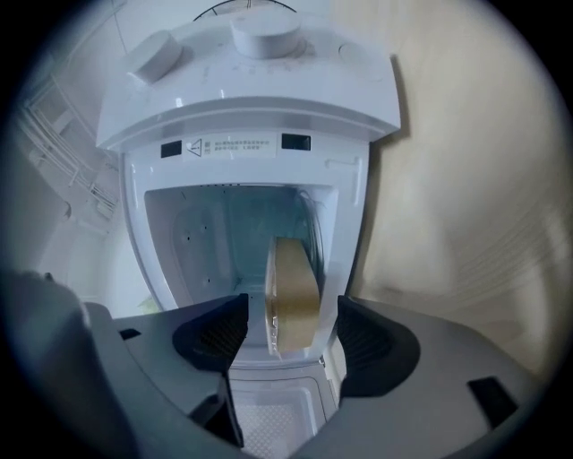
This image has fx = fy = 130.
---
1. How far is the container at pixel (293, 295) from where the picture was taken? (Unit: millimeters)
112 mm
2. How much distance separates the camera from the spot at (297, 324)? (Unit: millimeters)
107 mm
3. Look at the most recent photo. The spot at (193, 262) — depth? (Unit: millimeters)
197 mm
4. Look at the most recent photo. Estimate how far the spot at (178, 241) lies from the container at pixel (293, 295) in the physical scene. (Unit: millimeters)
167 mm
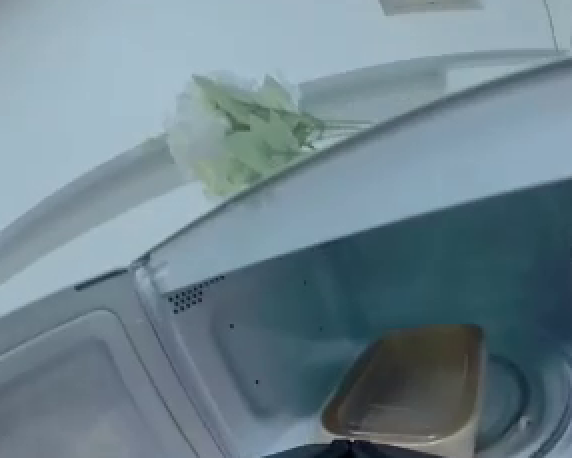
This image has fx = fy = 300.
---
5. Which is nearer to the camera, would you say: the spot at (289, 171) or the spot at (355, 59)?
The spot at (289, 171)
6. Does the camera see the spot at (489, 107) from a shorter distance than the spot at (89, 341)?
Yes
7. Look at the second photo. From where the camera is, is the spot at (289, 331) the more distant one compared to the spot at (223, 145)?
Yes
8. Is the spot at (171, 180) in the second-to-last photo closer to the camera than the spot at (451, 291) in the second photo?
Yes
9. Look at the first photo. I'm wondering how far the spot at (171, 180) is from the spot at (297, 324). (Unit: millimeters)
168 mm
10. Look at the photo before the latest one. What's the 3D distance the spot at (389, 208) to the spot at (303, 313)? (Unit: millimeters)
123 mm
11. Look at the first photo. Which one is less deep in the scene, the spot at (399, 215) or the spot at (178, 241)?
The spot at (399, 215)
